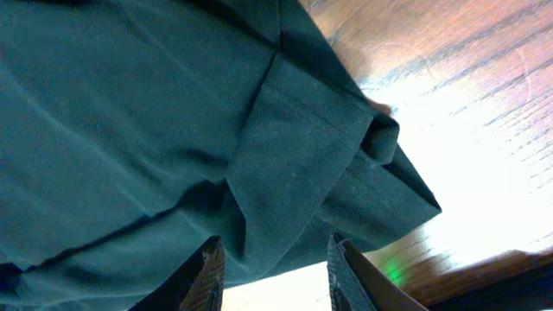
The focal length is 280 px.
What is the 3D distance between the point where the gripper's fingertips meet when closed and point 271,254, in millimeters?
125

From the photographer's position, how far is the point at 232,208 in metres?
0.213

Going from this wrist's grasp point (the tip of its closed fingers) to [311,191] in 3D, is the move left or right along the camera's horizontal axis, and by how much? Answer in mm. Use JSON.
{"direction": "right", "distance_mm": 25}

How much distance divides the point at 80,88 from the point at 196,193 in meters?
0.111

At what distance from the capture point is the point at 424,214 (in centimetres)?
18.6

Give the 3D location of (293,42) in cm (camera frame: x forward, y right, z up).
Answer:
(15.7, 1.1, 6.3)

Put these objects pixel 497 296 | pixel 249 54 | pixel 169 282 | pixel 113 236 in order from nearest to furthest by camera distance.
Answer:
pixel 169 282
pixel 249 54
pixel 497 296
pixel 113 236

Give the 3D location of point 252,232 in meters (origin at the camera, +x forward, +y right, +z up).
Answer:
(0.200, -0.015, -0.056)

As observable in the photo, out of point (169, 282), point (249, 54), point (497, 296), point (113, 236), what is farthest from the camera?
point (113, 236)

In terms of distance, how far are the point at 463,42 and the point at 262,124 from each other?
0.116 meters

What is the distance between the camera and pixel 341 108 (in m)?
0.162

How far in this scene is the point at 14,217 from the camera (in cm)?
27.5

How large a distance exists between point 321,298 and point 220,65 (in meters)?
0.209

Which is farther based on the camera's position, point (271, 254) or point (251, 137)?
point (271, 254)

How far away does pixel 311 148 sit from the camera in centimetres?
17.4

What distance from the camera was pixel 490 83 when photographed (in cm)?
14.7

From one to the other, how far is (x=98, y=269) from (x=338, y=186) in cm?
26.3

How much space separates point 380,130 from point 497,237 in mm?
111

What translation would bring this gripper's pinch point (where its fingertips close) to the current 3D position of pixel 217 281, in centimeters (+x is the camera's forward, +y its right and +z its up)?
(-0.6, -1.8, -0.5)

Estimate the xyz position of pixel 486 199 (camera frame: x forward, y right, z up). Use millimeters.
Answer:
(175, 134, -29)

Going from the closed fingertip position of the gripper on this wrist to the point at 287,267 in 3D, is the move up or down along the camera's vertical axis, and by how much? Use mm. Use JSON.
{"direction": "down", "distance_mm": 57}

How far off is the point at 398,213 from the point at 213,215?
0.134 m

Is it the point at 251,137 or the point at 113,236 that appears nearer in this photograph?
the point at 251,137

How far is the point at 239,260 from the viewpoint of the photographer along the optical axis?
0.218 metres

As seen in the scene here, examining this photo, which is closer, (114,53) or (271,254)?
(114,53)

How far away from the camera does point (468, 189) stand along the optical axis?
17.5 cm

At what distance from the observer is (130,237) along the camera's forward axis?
0.836ft
